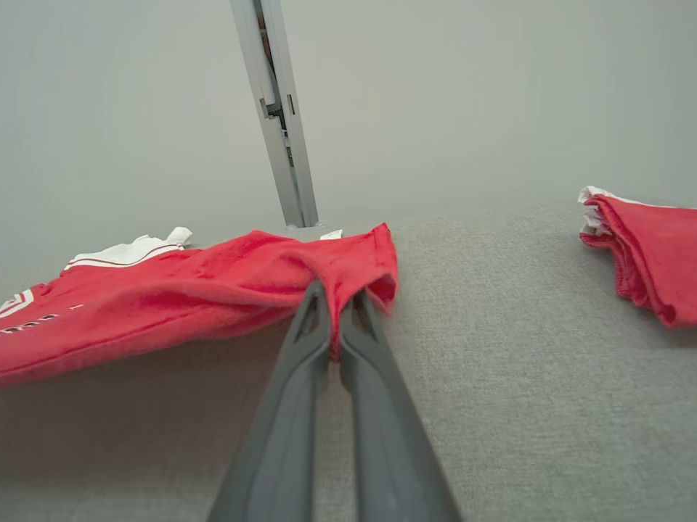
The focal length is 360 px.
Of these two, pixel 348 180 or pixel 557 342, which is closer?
pixel 557 342

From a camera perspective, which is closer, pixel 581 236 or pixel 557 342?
pixel 557 342

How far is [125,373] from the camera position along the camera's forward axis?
26.1 centimetres

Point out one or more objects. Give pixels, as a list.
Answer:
- red hem (359, 276)

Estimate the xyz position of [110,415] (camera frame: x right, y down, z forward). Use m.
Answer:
(-0.164, 0.108, 0.233)

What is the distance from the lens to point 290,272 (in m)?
0.140

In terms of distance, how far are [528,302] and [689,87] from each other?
25.70 inches

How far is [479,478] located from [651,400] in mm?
112

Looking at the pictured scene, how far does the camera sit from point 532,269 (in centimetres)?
32.0

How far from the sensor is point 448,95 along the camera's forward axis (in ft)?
2.115

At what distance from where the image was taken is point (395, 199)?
2.457 feet

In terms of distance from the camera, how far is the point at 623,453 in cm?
18.7

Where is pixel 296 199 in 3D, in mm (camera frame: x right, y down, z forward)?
(-110, -132, 759)

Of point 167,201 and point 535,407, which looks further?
point 167,201

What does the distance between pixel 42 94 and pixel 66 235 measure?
0.334m

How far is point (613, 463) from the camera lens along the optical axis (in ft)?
0.600

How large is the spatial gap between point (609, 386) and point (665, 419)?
2.9 cm

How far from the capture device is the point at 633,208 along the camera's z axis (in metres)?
0.293
